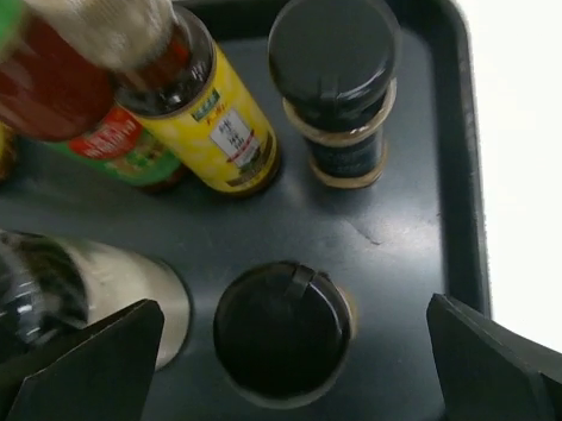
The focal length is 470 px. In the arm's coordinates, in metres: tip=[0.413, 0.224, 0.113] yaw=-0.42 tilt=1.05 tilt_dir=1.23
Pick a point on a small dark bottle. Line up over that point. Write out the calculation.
Small dark bottle: at (335, 38)
Going straight down, the gripper lands at: (324, 316)
Gap right in the image ~ 0.017 m
Gap up in the image ~ 0.081 m
Image right, in the arm's axes = (cos(yaw), sin(yaw)) = (cos(-0.42), sin(-0.42)) = (0.913, -0.408)
Image up, in the arm's axes = (-sin(yaw), cos(yaw)) = (0.408, 0.913)
Move = gap right * image right + gap up * image up = 0.017 * (0.913, -0.408) + 0.081 * (0.408, 0.913) = (0.049, 0.067) m
New position = tip + move = (0.413, 0.224) + (0.049, 0.067) = (0.462, 0.291) m
Length of the move = sqrt(0.049**2 + 0.067**2) = 0.083 m
Already lined up (within 0.02 m)? 0.083 >= 0.02, so no
